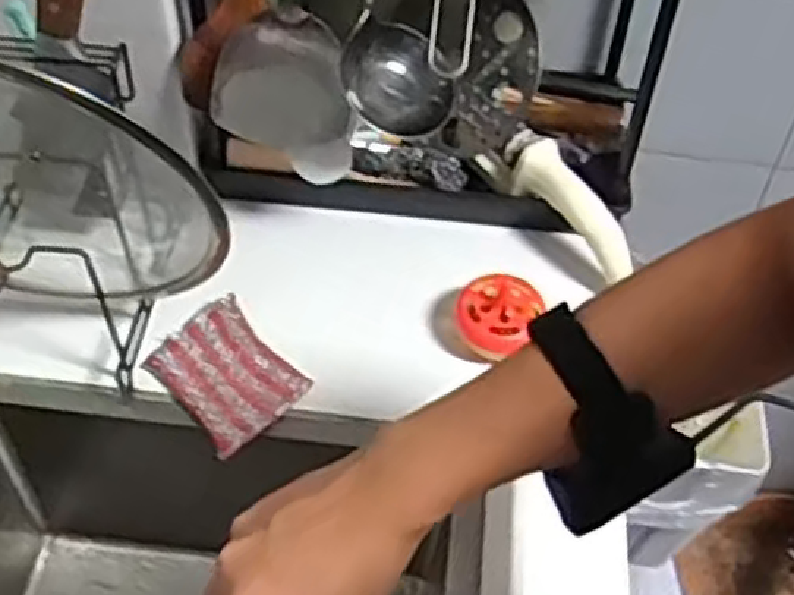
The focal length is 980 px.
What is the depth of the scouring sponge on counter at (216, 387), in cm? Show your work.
Edges: (185, 321), (272, 425)
Real size ≈ 10.3 cm
Size in pixels = √((272 − 185)² + (425 − 321)²) = 136 px
Depth = focal length × real size / size in pixels = 980 × 10.3 / 136 = 74.2 cm
